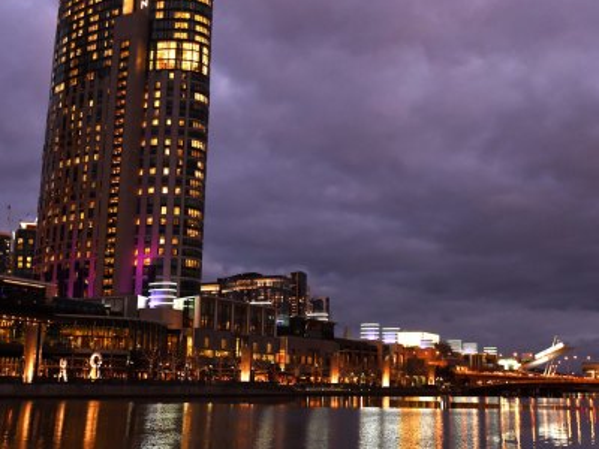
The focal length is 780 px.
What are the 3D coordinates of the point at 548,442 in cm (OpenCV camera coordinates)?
(1681, 1473, 5170)

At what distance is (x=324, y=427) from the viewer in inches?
2520

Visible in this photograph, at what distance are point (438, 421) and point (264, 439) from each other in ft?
111

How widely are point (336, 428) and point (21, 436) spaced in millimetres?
25805

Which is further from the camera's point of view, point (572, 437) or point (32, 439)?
point (572, 437)

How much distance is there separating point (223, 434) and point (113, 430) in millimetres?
7692

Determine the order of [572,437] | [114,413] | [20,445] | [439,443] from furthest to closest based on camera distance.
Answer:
[114,413] > [572,437] > [439,443] > [20,445]

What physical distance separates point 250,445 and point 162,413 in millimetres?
35831

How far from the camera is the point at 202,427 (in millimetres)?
59147

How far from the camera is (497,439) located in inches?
2121

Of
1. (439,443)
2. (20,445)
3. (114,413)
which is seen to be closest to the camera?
(20,445)

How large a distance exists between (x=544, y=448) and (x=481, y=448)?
4.13 m

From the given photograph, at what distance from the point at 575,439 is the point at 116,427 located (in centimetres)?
3315

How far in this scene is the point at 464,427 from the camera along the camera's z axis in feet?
222

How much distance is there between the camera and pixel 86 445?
41068mm

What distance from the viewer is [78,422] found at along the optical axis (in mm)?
59802

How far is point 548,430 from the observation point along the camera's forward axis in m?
66.1

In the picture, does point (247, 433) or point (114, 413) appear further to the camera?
point (114, 413)

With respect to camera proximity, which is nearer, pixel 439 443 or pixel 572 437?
pixel 439 443

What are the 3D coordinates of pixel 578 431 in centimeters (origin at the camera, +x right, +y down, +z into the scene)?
(2379, 1772, 6520)

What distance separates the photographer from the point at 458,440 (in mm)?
51062

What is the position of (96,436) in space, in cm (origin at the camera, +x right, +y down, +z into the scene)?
(-1218, 1279, 4731)

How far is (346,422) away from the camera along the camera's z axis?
2841 inches
